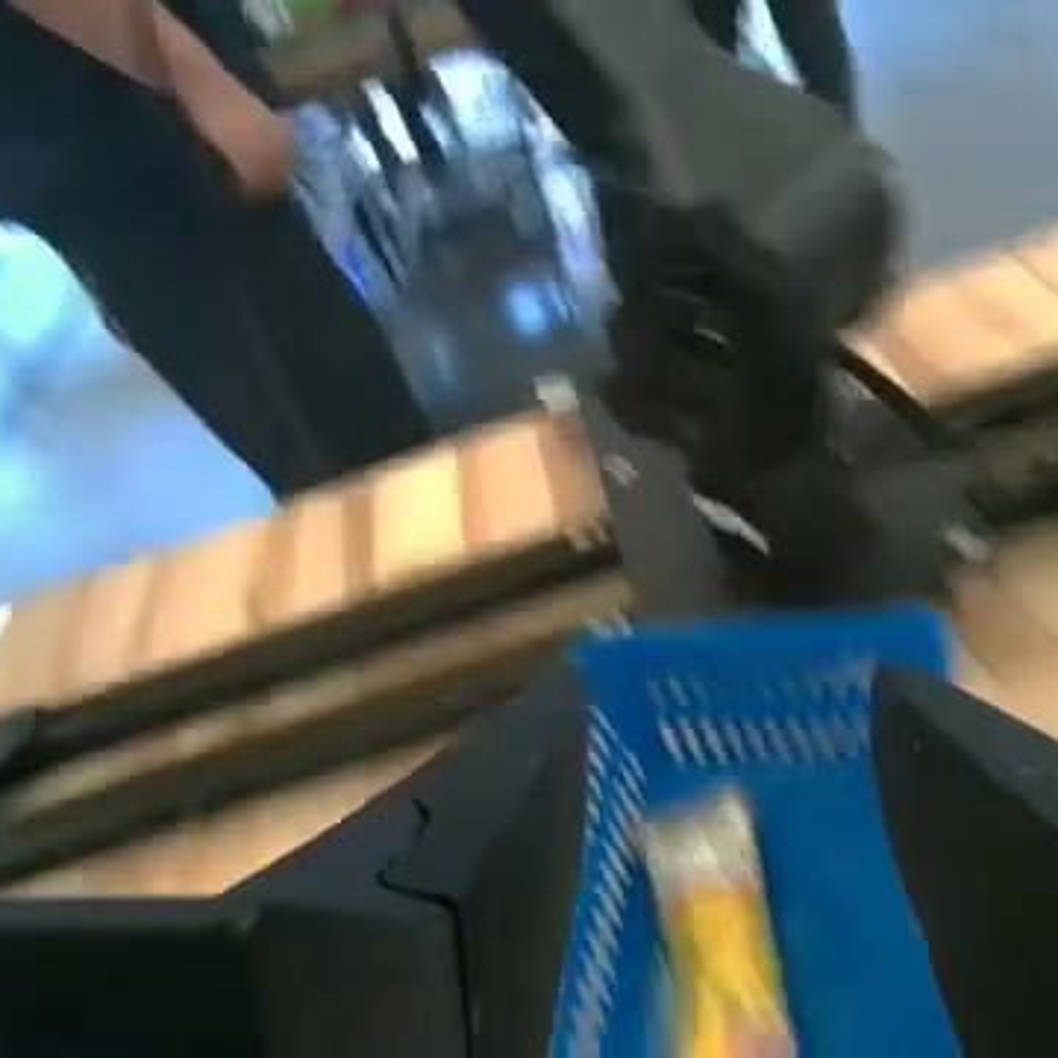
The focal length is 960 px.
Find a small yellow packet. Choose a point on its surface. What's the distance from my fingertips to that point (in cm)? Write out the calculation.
Where the fingertips would meet: pixel (740, 704), depth ≈ 11.0 cm
Small yellow packet: pixel (700, 839), depth ≈ 27.8 cm
Ahead = object depth − fingertip depth = 27.8 − 11.0 = 16.8 cm
Right of the fingertips ≈ 0.4 cm
Down from the fingertips ≈ 6.9 cm
Straight-line distance = √(ahead² + right² + down²) = √(16.8² + 0.4² + 6.9²) = 18.2 cm
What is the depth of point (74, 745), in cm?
39.4
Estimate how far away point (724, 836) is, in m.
0.280
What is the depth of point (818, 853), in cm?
28.5
